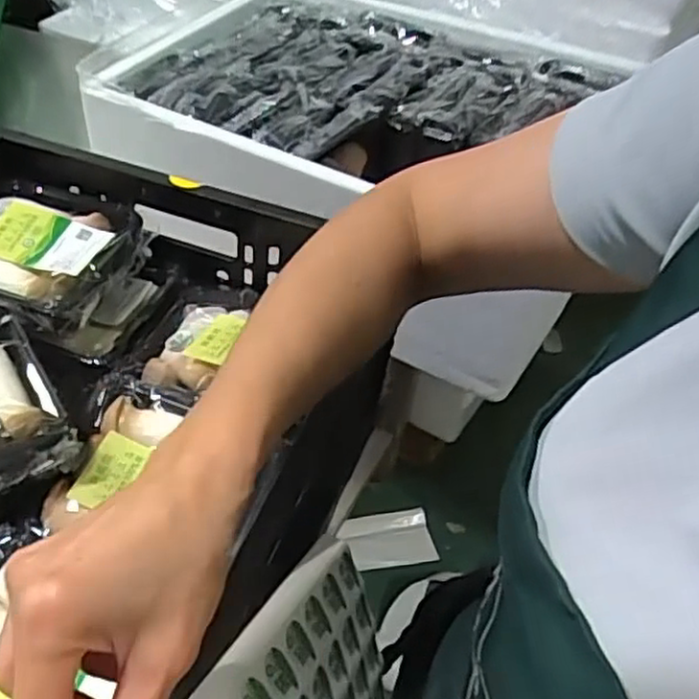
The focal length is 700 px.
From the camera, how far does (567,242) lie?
336 millimetres

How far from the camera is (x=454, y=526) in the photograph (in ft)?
4.90

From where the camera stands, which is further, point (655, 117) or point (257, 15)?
point (257, 15)

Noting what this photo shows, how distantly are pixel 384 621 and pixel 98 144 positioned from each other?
0.96m

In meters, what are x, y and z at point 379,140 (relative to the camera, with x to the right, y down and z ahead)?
(0.023, -0.215, 0.768)

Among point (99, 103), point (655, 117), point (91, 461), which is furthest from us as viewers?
point (99, 103)

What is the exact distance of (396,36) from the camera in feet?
2.94

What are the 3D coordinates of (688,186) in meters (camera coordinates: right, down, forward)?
(0.122, -0.059, 0.293)

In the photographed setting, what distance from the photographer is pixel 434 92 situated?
805mm

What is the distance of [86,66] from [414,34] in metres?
0.39

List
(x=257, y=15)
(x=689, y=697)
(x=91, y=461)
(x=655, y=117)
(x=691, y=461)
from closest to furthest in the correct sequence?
(x=689, y=697)
(x=691, y=461)
(x=655, y=117)
(x=91, y=461)
(x=257, y=15)

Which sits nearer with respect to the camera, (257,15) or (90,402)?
(90,402)

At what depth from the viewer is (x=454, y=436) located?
1.44 metres

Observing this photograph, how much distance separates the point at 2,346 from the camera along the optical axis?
471 mm

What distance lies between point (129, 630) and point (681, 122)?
27.1cm

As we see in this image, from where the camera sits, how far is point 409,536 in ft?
4.79

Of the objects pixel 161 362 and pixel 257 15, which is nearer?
pixel 161 362

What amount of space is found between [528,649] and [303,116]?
612 mm

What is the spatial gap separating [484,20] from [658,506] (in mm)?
877

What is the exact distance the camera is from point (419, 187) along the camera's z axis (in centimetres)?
39.5

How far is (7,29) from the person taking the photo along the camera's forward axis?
1188mm

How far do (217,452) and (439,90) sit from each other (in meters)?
0.65

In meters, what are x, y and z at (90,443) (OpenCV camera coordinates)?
(-0.185, 0.067, 0.467)
